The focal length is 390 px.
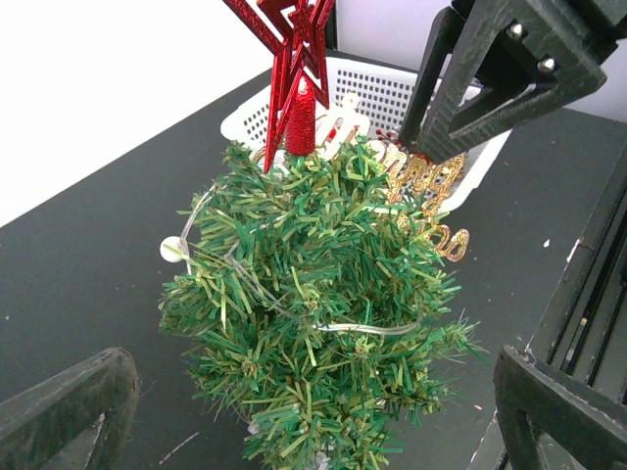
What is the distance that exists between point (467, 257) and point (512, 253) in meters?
0.06

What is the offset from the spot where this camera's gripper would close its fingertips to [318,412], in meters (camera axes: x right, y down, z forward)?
(0.001, 0.041, 0.067)

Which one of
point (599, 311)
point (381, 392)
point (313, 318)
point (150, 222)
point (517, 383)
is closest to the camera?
point (517, 383)

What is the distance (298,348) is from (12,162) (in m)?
0.62

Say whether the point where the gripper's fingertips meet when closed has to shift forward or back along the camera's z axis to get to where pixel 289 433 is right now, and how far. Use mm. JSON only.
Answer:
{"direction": "forward", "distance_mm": 64}

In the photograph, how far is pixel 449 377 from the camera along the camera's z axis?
38.6cm

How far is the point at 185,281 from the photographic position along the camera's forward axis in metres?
0.21

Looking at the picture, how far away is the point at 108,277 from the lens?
507mm

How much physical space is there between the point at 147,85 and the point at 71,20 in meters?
0.15

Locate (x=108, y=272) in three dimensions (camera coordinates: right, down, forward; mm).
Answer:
(-277, 47, 512)

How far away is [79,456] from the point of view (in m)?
0.08

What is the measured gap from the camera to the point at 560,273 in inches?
17.92

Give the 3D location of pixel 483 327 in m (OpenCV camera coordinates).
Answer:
(0.183, 0.098, 0.418)

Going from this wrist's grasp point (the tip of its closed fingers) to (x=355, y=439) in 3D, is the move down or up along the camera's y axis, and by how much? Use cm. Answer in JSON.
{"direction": "down", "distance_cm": 6.2}

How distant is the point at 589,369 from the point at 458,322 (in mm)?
129

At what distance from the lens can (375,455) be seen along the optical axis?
0.616 ft

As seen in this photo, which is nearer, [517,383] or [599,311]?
[517,383]

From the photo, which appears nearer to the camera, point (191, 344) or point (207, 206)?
point (207, 206)

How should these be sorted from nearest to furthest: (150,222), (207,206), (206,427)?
(207,206) < (206,427) < (150,222)

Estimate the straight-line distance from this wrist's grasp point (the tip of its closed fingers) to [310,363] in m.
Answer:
0.07

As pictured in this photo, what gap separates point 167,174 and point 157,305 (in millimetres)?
263

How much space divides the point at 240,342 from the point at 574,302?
0.42 meters

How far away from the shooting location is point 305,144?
14.7 cm

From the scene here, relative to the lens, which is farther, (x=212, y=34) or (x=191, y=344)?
(x=212, y=34)

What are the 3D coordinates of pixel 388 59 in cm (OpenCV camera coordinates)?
(17.8, -43.2, 92.9)

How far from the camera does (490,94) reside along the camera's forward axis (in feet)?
0.71

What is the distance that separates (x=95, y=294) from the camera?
1.609 ft
